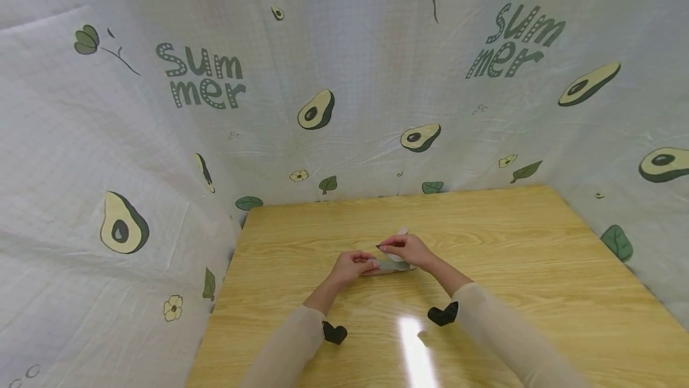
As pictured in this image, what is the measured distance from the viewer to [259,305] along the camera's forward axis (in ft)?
1.99

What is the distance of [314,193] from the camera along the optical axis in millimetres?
807

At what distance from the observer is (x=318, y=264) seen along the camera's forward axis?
0.67 m

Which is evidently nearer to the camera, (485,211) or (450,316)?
(450,316)

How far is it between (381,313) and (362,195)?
40.0 centimetres

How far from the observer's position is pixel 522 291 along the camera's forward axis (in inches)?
22.13

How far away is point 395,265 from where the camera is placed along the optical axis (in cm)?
57.4

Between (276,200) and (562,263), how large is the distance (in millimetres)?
825

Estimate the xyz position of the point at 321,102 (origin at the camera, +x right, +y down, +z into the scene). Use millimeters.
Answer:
(-49, -228, 553)

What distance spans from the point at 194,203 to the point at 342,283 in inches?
15.76

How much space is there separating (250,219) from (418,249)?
568 mm

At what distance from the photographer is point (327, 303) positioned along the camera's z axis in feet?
1.58

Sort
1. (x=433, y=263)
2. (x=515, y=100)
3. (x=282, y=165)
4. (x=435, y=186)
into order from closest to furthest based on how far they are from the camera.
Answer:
(x=433, y=263) < (x=515, y=100) < (x=282, y=165) < (x=435, y=186)

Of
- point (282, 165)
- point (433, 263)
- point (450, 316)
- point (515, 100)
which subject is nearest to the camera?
point (450, 316)

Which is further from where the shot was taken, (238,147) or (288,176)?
(288,176)

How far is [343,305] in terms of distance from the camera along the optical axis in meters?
0.59

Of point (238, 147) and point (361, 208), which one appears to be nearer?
point (238, 147)

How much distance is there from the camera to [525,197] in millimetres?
776

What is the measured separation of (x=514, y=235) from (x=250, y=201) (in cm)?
80.3

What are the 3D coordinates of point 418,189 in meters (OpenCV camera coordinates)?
(0.246, -0.016, 0.808)

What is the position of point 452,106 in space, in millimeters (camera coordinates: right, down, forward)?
(238, -214, 540)

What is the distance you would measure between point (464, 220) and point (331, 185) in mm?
416

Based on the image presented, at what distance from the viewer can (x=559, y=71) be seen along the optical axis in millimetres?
495
